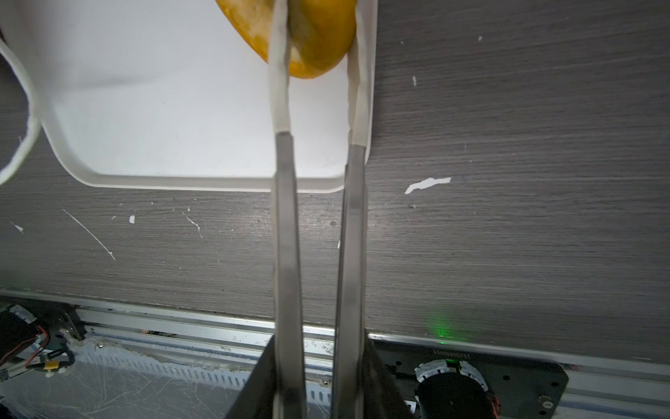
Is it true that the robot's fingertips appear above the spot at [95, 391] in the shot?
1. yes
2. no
1
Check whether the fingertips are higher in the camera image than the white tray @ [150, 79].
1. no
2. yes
1
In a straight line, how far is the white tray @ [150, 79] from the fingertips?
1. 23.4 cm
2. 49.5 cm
1
